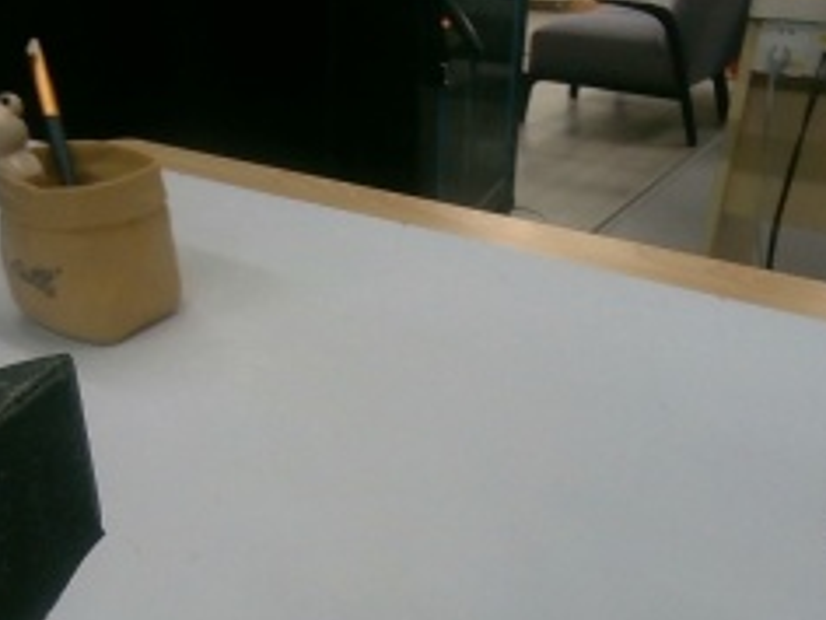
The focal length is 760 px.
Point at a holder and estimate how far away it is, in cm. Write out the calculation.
Pixel: (89, 243)
Endpoints: (1, 258), (170, 229)
Size in pixels = √((170 - 1)² + (258 - 229)²) = 171 px
Physical size ≈ 7.9 cm
Distance from the camera = focal length · physical size / size in pixels = 760 · 7.9 / 171 = 35.1 cm
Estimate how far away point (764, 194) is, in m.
1.463
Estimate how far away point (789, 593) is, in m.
0.234
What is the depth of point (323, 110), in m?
1.478
